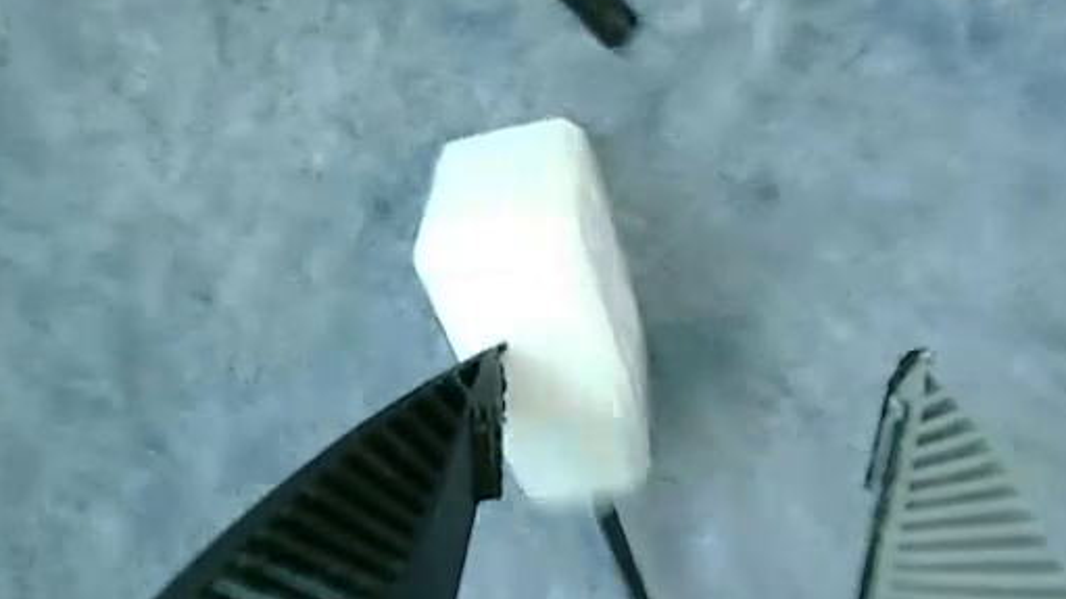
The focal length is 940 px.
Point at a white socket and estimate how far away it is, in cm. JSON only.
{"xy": [528, 303], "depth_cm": 13.7}
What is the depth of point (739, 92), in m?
0.149
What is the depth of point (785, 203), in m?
0.155
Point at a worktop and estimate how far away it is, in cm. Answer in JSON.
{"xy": [132, 272], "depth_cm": 17.4}
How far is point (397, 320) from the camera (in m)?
0.171
